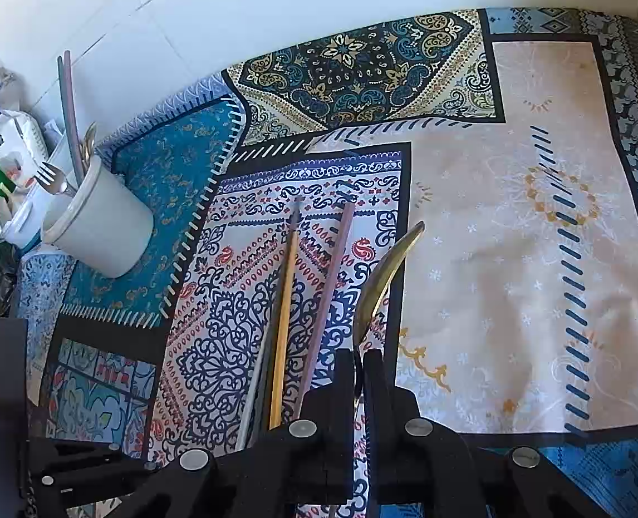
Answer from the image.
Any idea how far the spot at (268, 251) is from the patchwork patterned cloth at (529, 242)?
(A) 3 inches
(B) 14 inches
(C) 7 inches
C

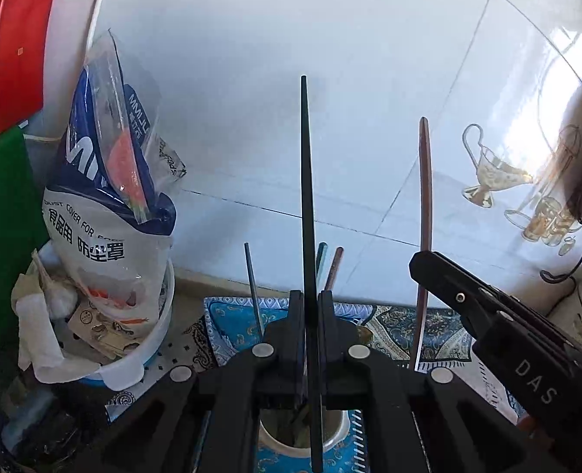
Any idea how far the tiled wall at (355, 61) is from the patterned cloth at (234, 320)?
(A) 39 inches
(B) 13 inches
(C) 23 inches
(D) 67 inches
B

